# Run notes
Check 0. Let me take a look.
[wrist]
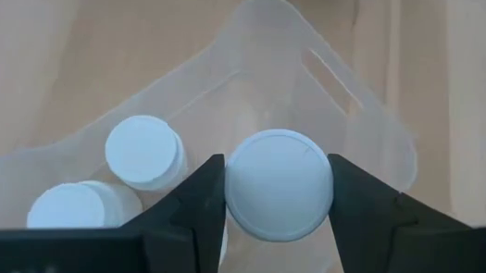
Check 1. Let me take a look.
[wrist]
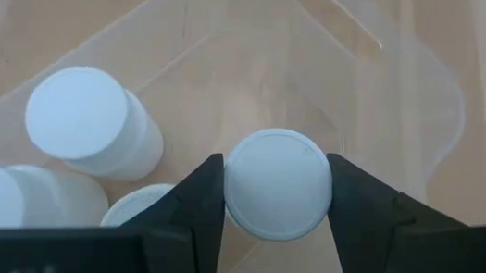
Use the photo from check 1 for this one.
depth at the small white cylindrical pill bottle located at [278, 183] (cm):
9.8
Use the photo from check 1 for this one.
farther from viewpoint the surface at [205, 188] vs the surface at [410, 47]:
surface at [410, 47]
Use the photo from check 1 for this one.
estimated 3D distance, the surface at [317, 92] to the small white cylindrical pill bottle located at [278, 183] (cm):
11.8
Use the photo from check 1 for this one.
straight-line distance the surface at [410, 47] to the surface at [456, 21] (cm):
4.7
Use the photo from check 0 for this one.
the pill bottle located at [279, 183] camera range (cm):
9.8
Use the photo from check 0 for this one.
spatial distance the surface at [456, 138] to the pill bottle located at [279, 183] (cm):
23.7
